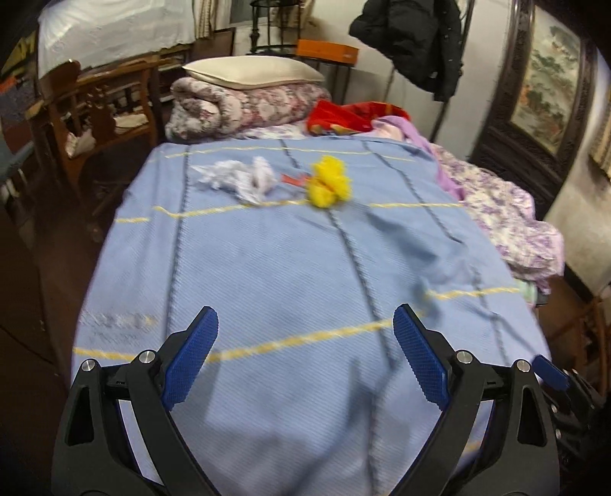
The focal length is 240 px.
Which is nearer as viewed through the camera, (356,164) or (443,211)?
(443,211)

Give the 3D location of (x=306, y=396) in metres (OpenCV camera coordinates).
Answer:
(0.000, 0.100, 0.131)

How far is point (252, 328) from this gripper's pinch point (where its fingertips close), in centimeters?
5.7

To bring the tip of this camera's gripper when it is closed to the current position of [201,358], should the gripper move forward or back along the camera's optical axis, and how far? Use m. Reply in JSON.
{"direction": "back", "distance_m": 0.043}

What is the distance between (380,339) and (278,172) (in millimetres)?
237

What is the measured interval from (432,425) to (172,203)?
329mm

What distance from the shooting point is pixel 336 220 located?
9.90 inches

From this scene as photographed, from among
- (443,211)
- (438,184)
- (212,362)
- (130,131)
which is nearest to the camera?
(212,362)

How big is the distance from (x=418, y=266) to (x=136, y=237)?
0.942 feet

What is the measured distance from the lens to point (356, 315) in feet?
0.584

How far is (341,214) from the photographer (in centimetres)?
25.9

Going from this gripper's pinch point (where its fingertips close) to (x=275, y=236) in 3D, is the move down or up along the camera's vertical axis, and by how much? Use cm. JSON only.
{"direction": "up", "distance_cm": 4.2}

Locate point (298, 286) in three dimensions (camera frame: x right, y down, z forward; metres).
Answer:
(-0.007, 0.035, 0.191)

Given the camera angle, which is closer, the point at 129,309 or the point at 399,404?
the point at 399,404

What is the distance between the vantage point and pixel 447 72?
2.218 ft

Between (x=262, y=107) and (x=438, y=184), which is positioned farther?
(x=262, y=107)

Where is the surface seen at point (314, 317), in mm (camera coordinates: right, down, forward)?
(6, 56, 174)

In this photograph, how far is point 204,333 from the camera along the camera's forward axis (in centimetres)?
9.4

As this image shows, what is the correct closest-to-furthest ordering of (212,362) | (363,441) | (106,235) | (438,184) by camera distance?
(363,441)
(212,362)
(438,184)
(106,235)

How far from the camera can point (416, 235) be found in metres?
0.217

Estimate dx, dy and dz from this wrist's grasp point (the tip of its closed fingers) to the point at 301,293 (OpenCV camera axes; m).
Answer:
(-0.004, 0.005, 0.056)

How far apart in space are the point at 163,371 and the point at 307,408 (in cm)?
10.3

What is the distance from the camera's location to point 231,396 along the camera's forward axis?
124 mm

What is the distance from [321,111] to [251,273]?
1.022 m

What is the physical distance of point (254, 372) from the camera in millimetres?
139

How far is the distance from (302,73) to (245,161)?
1022mm

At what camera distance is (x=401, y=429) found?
0.111 m
